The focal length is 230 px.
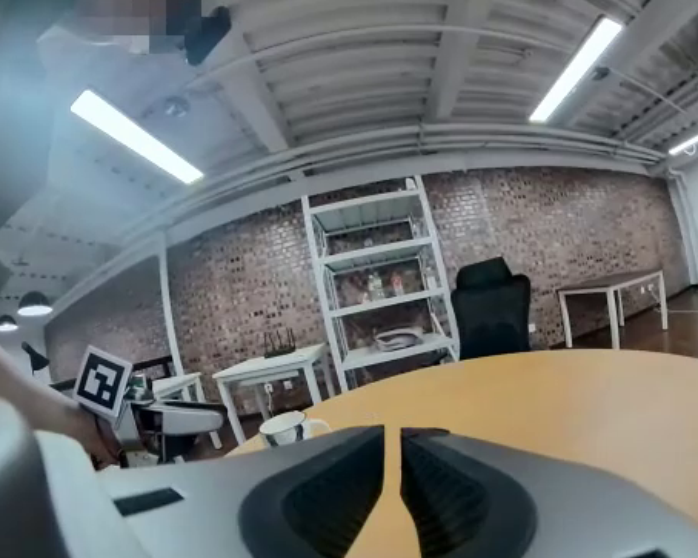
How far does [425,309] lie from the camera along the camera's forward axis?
2.162 m

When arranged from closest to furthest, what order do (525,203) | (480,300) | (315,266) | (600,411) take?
(600,411) < (480,300) < (315,266) < (525,203)

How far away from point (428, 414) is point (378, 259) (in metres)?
1.753

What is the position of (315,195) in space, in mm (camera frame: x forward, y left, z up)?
(2536, 368, 896)

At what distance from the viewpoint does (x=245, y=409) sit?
2291mm

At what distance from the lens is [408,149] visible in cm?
216.3

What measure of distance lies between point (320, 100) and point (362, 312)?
2.003m

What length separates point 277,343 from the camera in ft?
7.797

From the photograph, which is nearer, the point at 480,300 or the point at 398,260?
the point at 480,300

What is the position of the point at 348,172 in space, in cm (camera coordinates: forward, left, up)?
(248.3, 3.1, 114.5)

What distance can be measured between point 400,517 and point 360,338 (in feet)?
6.755

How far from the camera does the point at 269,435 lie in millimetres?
275

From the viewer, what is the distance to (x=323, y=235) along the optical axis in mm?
2305

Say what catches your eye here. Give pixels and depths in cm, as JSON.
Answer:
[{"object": "mug", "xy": [283, 428], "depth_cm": 28.3}]

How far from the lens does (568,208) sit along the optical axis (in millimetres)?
2083

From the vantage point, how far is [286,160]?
2.206m

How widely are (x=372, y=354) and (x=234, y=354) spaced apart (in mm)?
1658

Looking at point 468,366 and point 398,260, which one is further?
point 398,260
